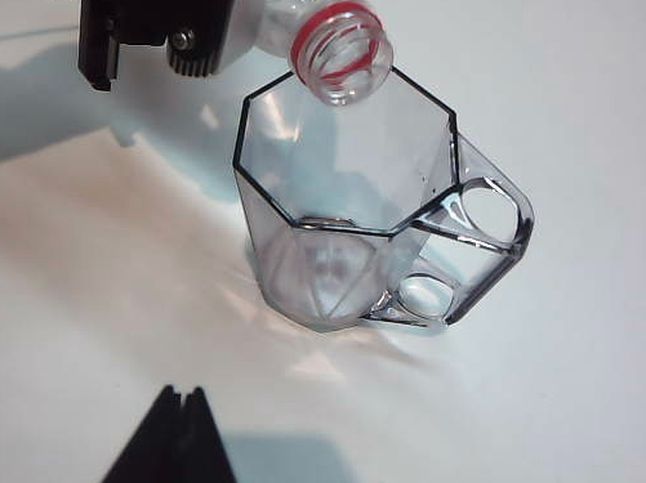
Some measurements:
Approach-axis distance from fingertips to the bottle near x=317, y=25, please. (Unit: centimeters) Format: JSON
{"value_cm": 13.1}

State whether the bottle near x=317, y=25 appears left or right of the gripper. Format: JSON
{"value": "right"}

